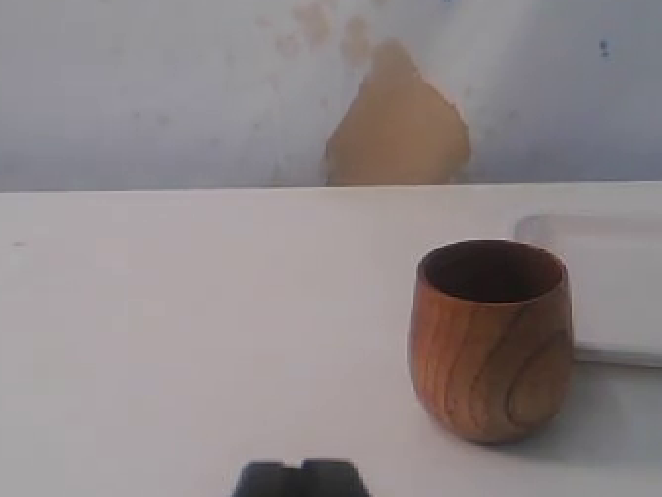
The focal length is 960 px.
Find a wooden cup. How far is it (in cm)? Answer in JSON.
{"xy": [492, 311], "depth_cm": 39.7}
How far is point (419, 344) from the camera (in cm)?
43.1
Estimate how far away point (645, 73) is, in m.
0.719
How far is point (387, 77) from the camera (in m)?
0.734
